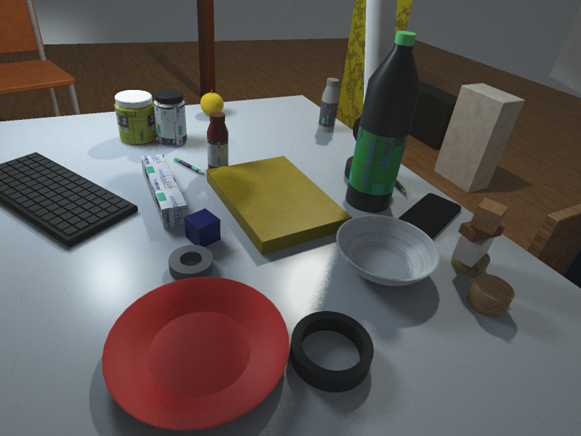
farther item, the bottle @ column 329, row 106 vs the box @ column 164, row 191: bottle
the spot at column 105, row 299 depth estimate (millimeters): 545
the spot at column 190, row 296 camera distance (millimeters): 545
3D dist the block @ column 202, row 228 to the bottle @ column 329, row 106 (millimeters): 551
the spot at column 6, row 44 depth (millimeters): 2166
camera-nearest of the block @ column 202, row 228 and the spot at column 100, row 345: spot at column 100, row 345
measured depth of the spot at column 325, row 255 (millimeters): 659
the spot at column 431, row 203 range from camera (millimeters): 804
